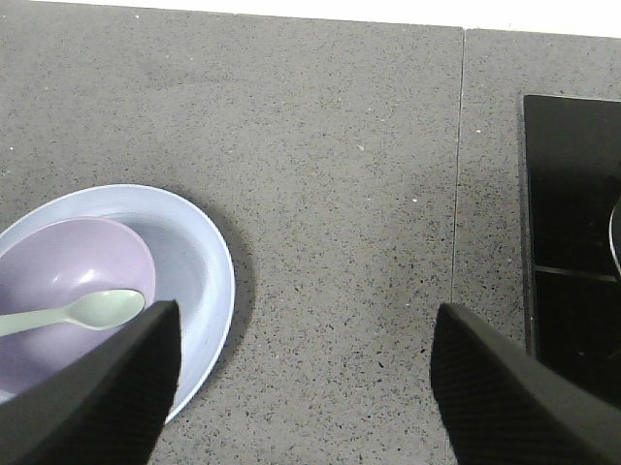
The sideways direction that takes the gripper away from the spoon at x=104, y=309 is right.
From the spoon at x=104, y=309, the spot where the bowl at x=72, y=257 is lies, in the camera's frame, 0.038 m to the left, 0.039 m up and 0.026 m forward.
